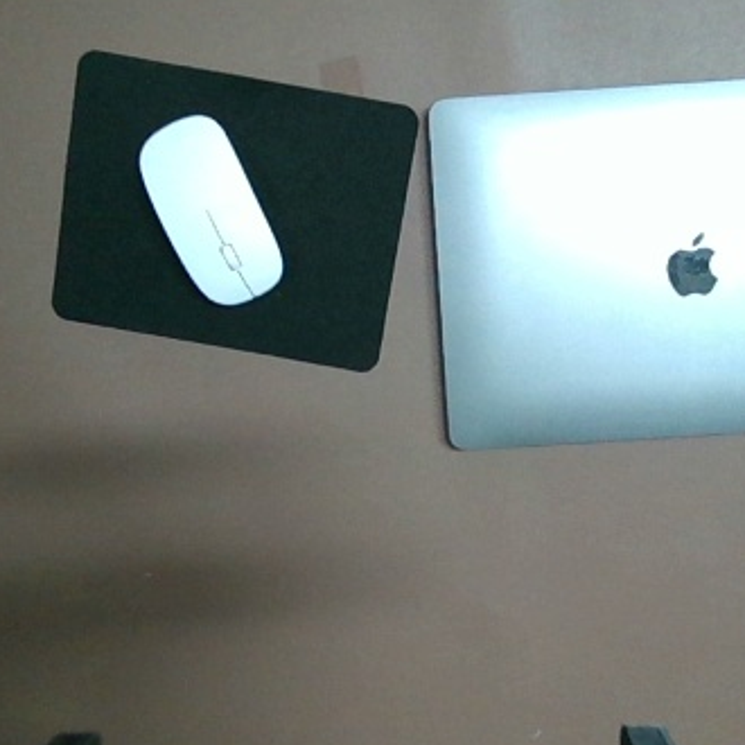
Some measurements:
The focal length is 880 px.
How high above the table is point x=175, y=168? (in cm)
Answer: 2.2
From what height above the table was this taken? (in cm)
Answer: 54.4
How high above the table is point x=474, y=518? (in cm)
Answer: 0.0
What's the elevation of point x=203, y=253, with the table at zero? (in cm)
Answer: 2.1
